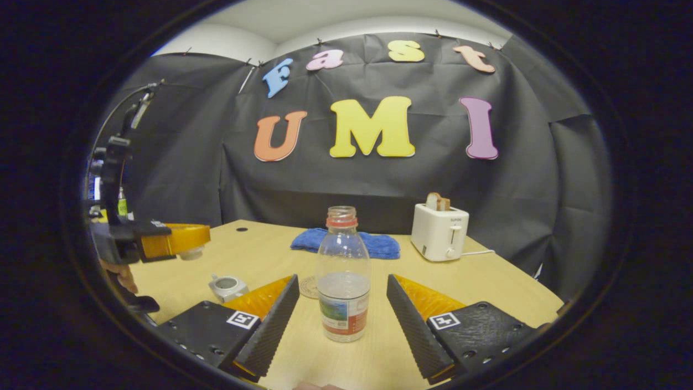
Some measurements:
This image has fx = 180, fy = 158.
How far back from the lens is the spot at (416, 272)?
Roughly 38.3 cm from the viewpoint.

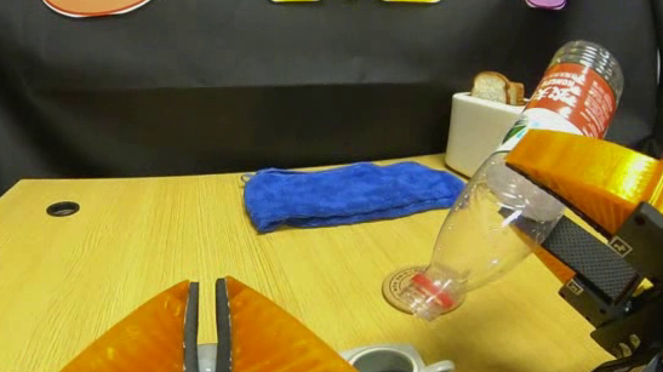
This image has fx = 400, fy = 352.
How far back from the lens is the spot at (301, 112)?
Roughly 67.5 cm from the viewpoint.

